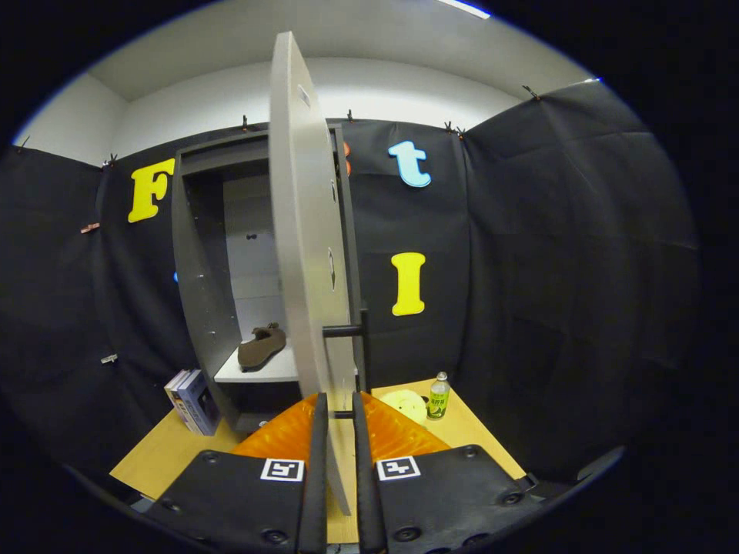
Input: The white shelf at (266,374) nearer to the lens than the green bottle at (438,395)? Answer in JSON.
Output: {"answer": true}
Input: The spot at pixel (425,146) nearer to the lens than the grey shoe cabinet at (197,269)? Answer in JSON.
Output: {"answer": false}
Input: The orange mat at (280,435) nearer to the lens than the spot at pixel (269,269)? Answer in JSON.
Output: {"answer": true}
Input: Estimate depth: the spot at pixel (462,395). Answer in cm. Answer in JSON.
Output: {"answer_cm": 116.5}
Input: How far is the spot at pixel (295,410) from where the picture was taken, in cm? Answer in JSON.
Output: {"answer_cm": 10.6}
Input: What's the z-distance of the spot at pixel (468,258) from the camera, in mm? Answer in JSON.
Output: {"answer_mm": 1099}
